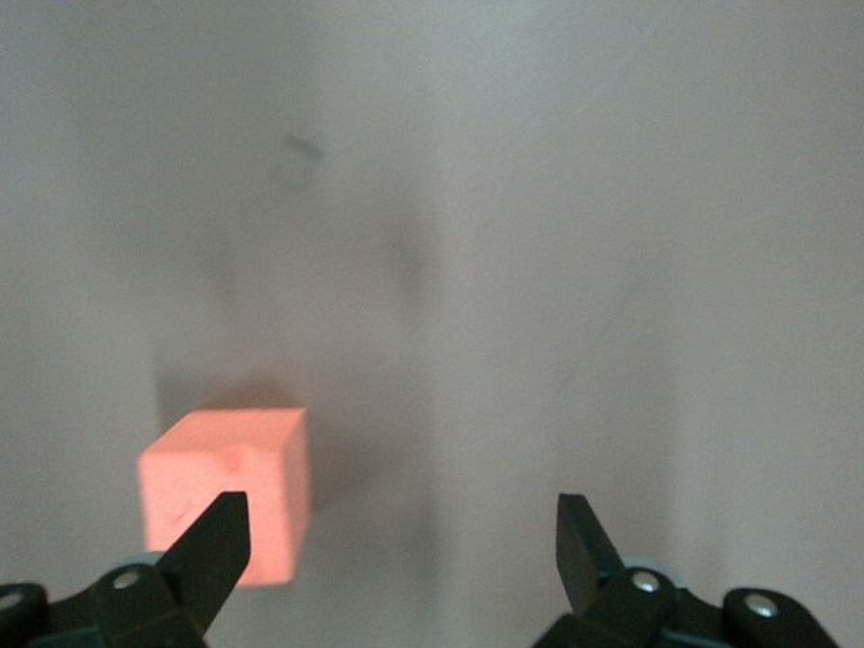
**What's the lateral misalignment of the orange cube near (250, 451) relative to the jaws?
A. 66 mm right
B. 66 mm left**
B. 66 mm left

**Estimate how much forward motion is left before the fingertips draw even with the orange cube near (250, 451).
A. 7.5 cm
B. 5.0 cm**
B. 5.0 cm

